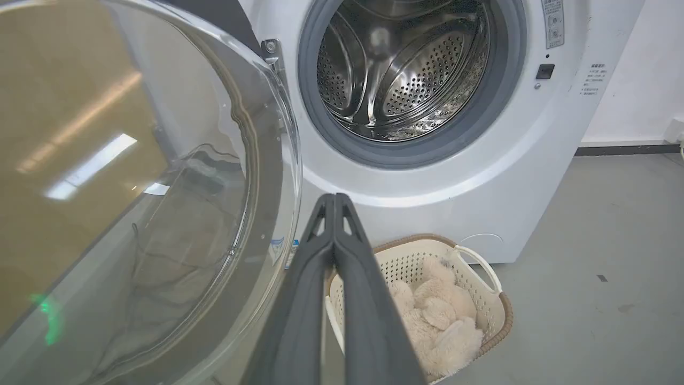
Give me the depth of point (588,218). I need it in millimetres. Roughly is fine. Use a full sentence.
In camera coordinates, point (588,218) has a depth of 790 mm.

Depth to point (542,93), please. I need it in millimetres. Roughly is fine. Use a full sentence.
The camera sees point (542,93) at a depth of 414 mm.

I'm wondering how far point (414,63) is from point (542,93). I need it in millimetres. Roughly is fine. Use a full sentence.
Between point (542,93) and point (414,63), the distance is 402 mm.

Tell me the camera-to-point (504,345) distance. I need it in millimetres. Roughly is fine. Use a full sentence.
Measured from the camera, point (504,345) is 534 mm away.

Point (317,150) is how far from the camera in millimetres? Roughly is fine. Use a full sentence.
Point (317,150) lies at roughly 488 mm from the camera.

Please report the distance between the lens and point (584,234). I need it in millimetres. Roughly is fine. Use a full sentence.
In camera coordinates, point (584,234) has a depth of 746 mm.

